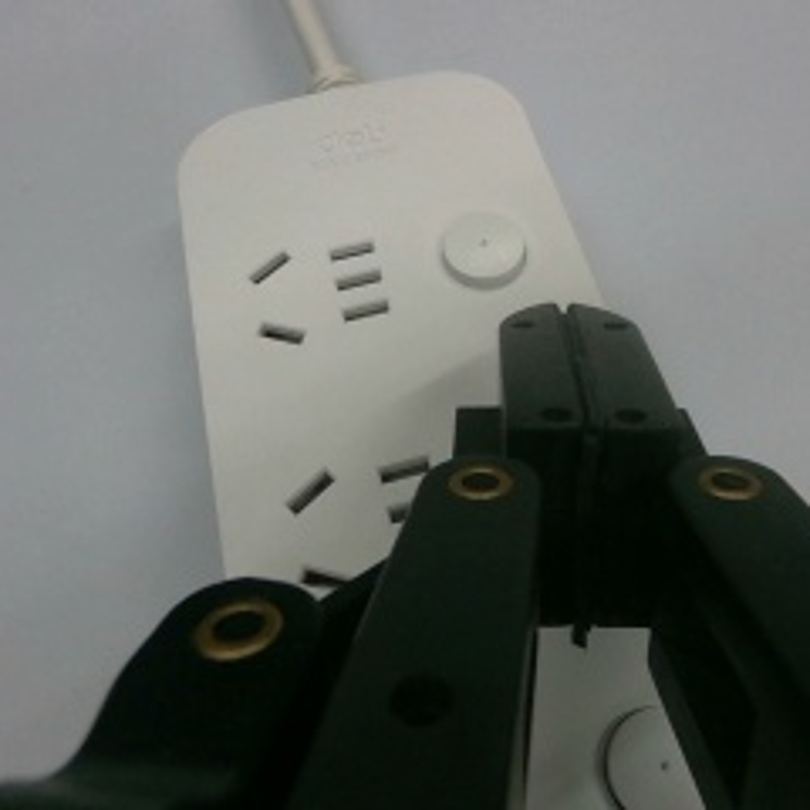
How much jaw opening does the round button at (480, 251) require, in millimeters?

15 mm

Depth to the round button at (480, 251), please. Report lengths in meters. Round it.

0.13 m

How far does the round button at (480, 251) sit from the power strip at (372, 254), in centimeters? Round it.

2 cm

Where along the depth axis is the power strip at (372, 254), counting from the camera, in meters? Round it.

0.13 m

